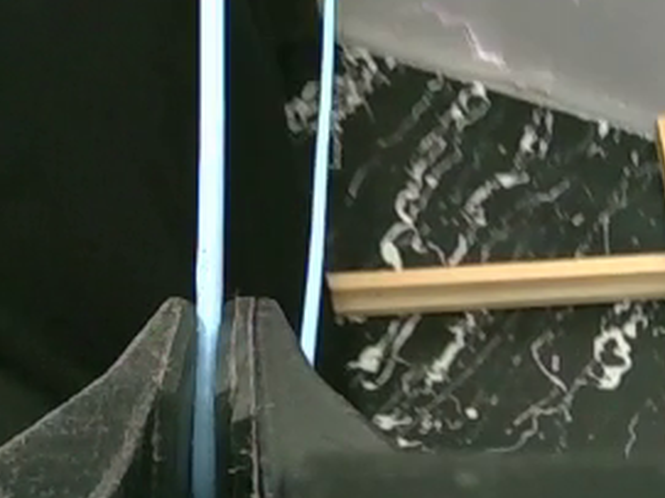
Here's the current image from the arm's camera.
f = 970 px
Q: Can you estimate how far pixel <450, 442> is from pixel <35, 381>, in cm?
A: 35.2 centimeters
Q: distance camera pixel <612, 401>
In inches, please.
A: 24.7 inches
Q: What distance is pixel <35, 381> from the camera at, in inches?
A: 13.6 inches
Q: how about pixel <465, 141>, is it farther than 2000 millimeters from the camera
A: No
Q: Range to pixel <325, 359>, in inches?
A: 26.9 inches
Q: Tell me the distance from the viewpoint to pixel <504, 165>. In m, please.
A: 0.745 meters
